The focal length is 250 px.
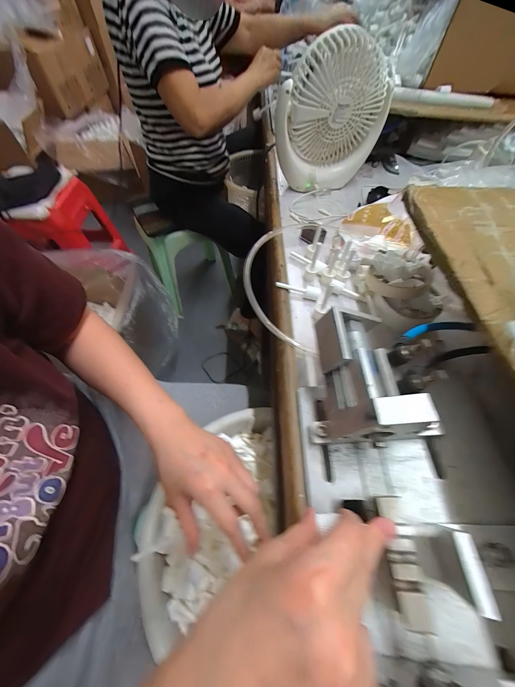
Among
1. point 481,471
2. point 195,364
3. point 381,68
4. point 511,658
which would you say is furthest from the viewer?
point 195,364

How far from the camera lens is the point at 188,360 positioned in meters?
1.150

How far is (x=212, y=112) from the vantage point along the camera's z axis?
0.537m

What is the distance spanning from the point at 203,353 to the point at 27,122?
1667 mm

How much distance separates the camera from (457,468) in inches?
8.15

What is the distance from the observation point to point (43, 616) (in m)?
0.259

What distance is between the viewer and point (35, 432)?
20.9cm

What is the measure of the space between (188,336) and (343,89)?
3.176ft

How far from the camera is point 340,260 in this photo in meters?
0.392

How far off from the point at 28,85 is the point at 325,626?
2.347m

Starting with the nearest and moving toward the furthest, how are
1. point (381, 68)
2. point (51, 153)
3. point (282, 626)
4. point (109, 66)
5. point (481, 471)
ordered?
1. point (282, 626)
2. point (481, 471)
3. point (381, 68)
4. point (51, 153)
5. point (109, 66)

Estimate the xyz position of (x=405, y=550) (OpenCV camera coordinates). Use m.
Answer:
(0.100, 0.140, 0.168)

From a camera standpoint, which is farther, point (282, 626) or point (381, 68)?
point (381, 68)

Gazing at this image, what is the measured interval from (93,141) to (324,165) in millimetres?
1660

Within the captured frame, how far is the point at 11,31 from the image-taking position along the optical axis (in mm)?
1275

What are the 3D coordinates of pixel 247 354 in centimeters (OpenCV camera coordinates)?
(-4.5, 5.0, 109.7)

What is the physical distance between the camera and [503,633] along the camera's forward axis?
0.160 meters

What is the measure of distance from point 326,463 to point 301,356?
12.8cm

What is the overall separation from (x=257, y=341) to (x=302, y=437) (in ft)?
2.770

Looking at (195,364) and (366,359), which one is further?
(195,364)

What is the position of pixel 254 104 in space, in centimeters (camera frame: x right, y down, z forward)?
(-1.2, -85.7, 88.8)

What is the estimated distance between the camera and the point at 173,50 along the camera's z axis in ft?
1.631

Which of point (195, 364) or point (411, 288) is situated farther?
point (195, 364)
